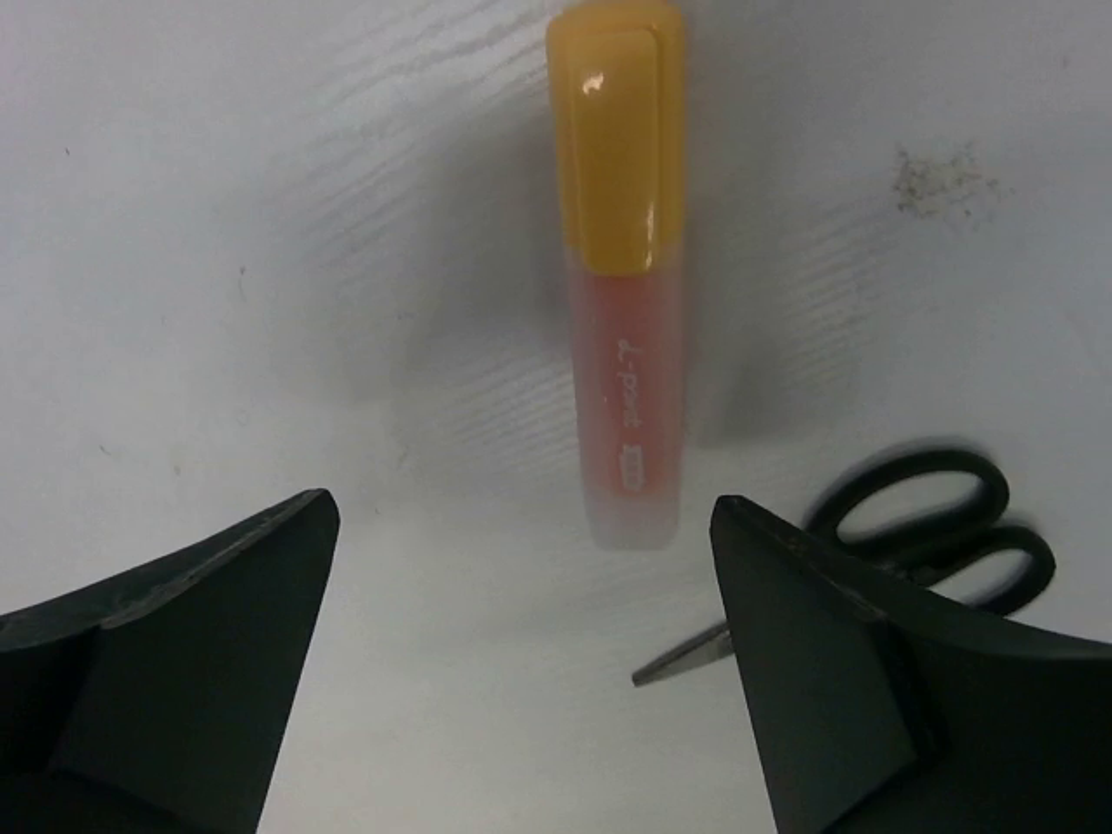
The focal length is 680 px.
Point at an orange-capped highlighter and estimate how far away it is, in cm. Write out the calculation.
Location: (617, 280)
Endpoints: (570, 274), (681, 274)
Size in pixels = 681 − 570 = 111 px
True size ≈ 2.2 cm
Depth = focal length × true size / size in pixels = 680 × 2.2 / 111 = 13.5 cm
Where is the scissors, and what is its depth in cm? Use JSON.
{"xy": [930, 530], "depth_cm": 16.9}
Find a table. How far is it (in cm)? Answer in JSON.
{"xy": [211, 261], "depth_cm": 15.3}
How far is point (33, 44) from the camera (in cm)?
13.3
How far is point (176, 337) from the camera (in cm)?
16.5
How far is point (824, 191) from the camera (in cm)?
13.2
